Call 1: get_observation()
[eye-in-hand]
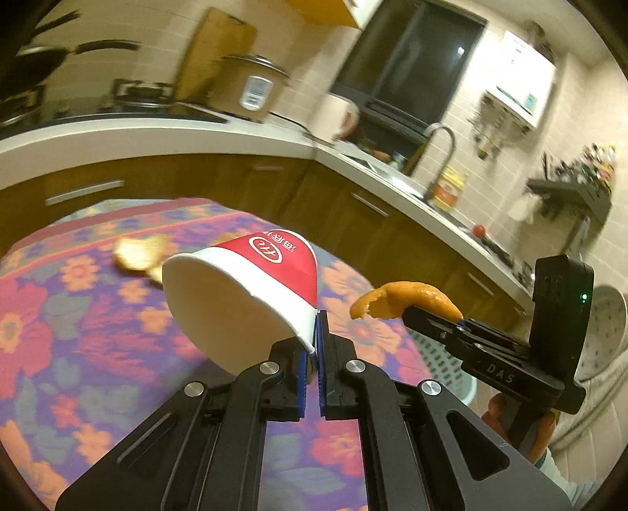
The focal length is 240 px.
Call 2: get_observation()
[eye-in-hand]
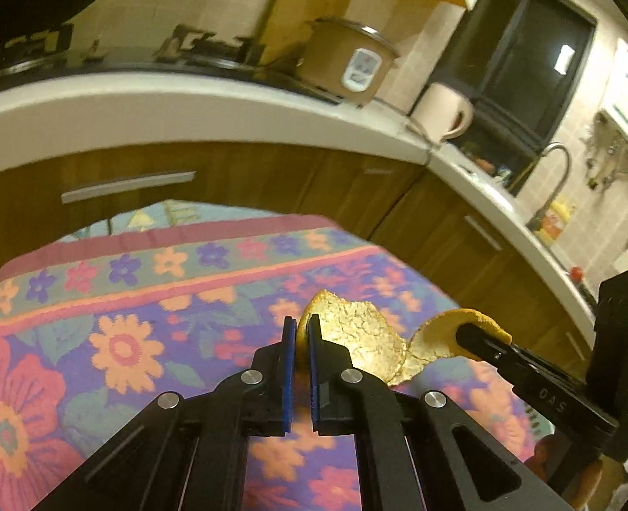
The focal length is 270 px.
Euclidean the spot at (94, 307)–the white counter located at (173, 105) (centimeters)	17
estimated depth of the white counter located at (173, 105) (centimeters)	18
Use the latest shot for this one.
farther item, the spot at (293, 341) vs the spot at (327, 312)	spot at (327, 312)
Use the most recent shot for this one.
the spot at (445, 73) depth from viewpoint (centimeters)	105
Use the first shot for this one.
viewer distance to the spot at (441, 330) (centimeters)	16
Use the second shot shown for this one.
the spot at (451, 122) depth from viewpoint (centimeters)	79
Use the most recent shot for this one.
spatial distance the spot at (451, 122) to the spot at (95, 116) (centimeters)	100
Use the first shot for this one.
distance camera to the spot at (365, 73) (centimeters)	116
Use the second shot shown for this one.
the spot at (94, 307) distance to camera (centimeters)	13
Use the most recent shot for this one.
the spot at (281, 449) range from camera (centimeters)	13
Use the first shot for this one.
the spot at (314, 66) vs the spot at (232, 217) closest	spot at (232, 217)
